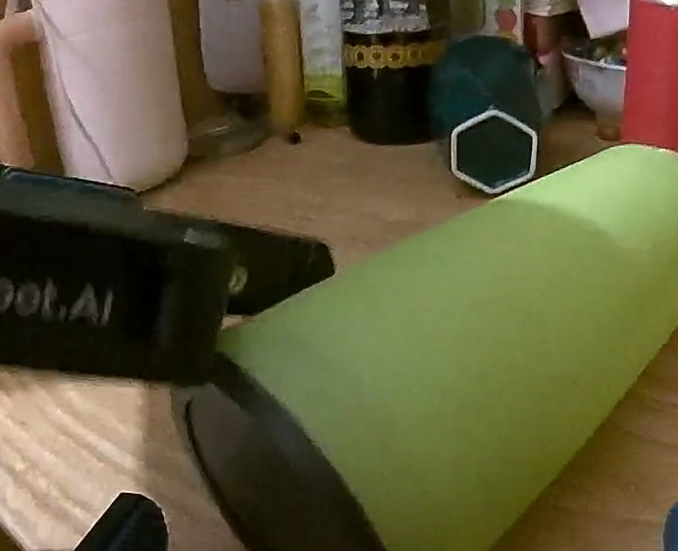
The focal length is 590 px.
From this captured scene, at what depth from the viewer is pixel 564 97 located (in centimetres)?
41.1

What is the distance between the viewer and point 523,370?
10.0cm

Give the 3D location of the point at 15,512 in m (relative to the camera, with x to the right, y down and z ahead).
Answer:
(-0.098, 0.066, 0.145)

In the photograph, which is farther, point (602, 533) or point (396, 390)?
point (602, 533)

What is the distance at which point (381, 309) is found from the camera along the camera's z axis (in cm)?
10.0

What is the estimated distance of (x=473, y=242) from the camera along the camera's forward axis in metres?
0.118

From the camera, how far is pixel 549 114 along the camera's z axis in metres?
0.420

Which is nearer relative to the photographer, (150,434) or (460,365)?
(460,365)

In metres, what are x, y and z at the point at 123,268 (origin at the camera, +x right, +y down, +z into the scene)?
(-0.026, -0.001, 0.068)

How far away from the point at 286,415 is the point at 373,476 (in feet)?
0.050

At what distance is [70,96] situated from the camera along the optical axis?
0.302 metres

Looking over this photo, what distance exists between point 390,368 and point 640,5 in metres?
0.241

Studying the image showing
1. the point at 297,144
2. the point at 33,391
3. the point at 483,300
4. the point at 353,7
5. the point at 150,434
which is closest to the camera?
the point at 483,300

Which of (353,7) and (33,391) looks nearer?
(33,391)

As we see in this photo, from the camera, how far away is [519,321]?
0.104 metres

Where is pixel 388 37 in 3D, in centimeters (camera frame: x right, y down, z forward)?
(2.7, -14.6, 33.9)

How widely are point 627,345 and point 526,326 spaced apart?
0.119 ft

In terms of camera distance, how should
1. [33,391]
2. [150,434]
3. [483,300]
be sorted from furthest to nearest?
1. [33,391]
2. [150,434]
3. [483,300]

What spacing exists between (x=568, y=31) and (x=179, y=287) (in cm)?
40.2

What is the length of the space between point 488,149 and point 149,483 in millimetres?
212

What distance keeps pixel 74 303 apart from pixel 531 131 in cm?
24.4

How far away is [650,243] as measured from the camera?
0.448ft

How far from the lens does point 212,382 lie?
0.091 m
